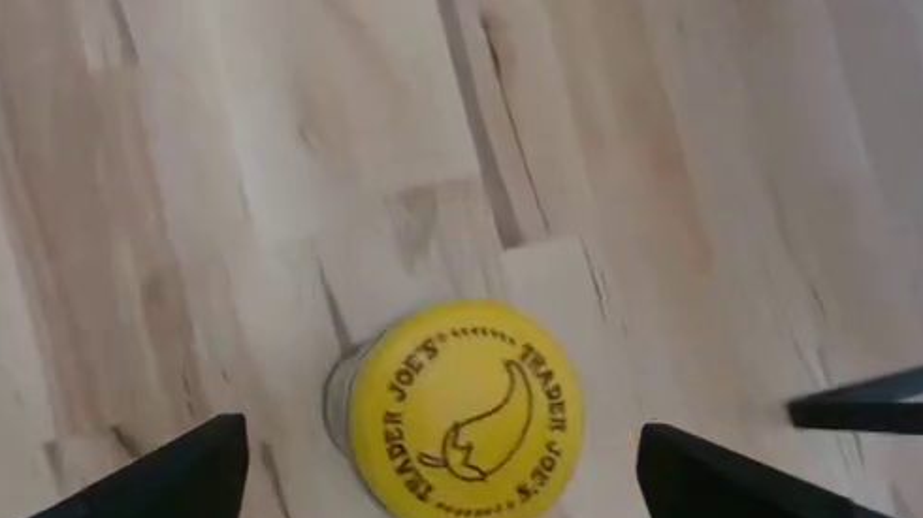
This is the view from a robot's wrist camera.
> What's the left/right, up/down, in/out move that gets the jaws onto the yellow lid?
5 millimetres right, 3 millimetres up and 13 millimetres forward in the hand's frame.
